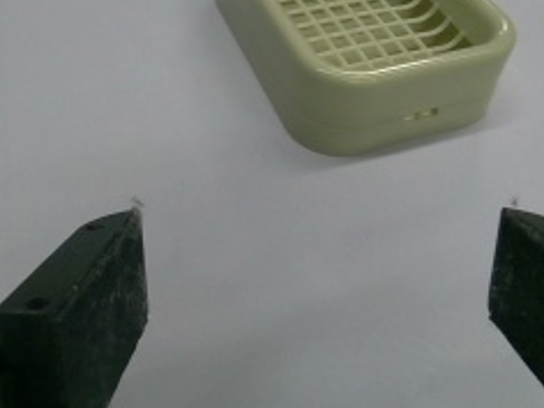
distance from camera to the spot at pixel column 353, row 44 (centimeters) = 19.5
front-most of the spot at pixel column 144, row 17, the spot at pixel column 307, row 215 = spot at pixel column 307, row 215
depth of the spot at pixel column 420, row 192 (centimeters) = 17.4
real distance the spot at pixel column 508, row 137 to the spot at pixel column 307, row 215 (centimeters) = 8.9
